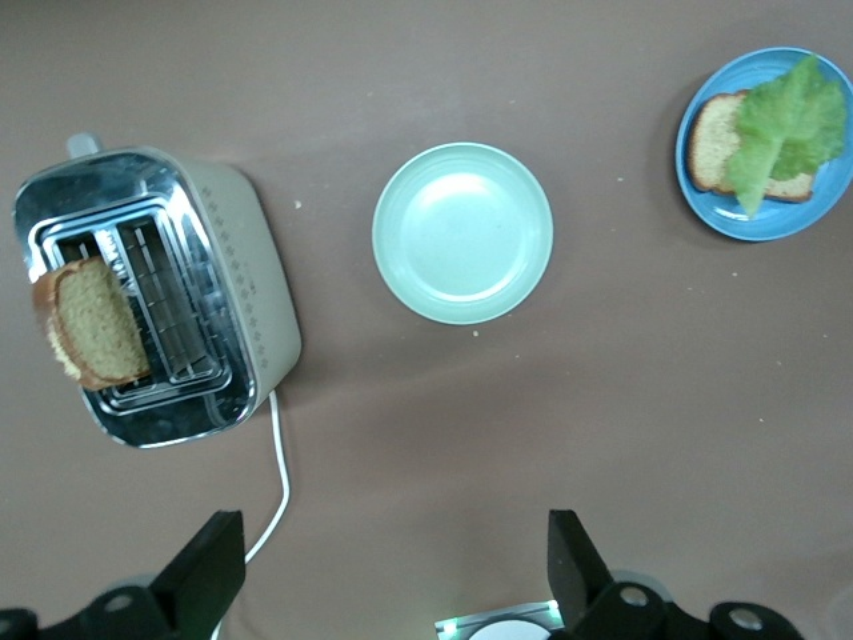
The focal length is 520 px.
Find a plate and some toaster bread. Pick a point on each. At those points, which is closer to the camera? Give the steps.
Plate: pixel (747, 226), depth ≈ 58.0 cm
Toaster bread: pixel (96, 327), depth ≈ 41.4 cm
Depths: 41.4 < 58.0
Closer to the camera: toaster bread
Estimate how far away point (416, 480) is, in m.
0.66
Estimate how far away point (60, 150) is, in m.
0.57
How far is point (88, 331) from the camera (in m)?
0.41
